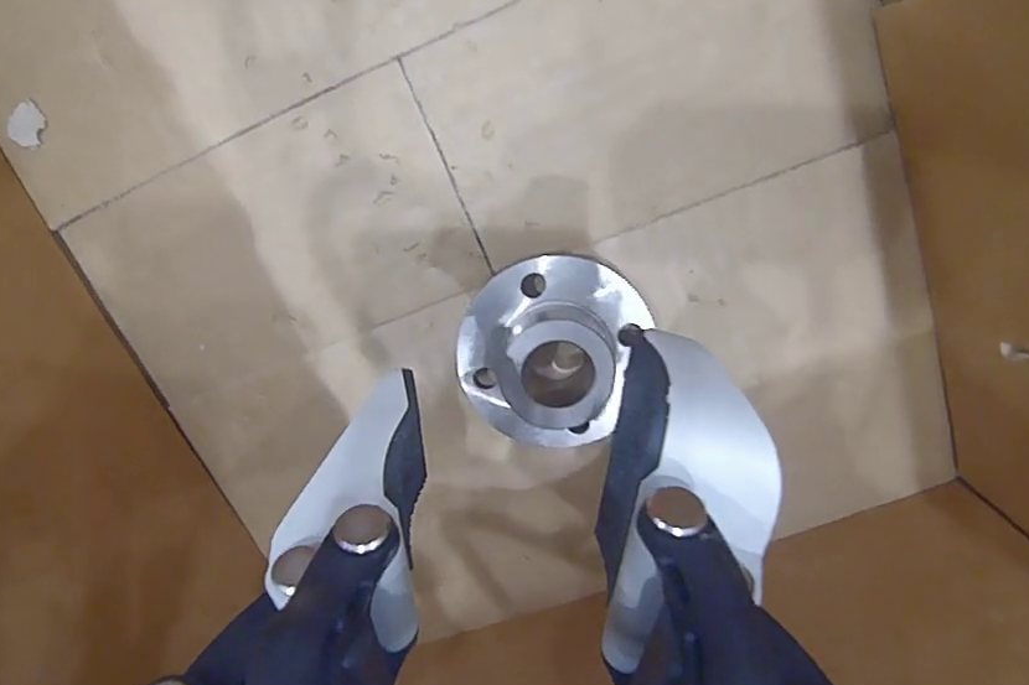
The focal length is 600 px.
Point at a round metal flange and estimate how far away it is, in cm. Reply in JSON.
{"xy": [543, 340], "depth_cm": 14.8}
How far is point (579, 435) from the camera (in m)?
0.172
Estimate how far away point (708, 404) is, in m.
0.103
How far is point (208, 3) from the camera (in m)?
0.141
